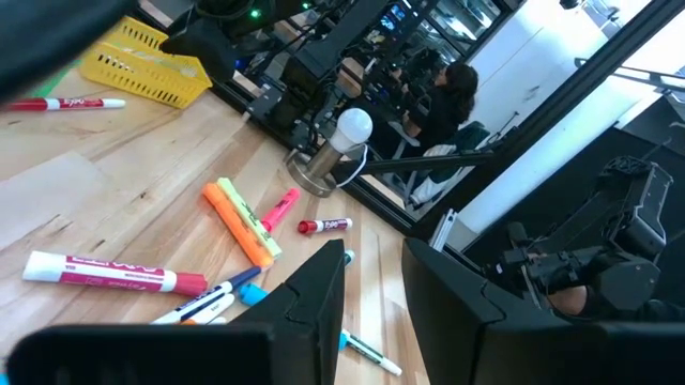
(1) Using column numbers that increase to the right, is the column of the pink marker at column 50, row 267 the bigger number compared with the orange marker at column 258, row 255?
Solution: no
(2) If the orange marker at column 258, row 255 were pushed straight toward the pink marker at column 50, row 267, which way would it move from the camera's view, left or right?
Solution: left
